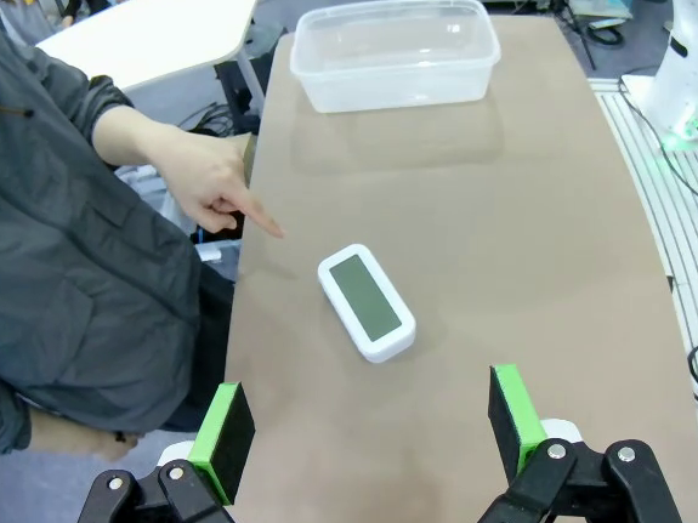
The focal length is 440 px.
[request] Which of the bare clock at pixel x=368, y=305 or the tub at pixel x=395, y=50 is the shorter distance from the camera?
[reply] The bare clock, by the look of it.
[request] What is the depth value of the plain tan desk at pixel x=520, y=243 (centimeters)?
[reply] 55.7 centimeters.
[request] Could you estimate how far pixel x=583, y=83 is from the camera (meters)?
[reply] Approximately 0.677 meters.
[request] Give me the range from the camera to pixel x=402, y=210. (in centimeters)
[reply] That's 60.9 centimeters.
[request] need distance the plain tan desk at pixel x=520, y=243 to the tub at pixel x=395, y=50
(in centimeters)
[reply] Close to 45.3 centimeters.
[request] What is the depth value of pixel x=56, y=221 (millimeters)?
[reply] Approximately 443 millimeters.
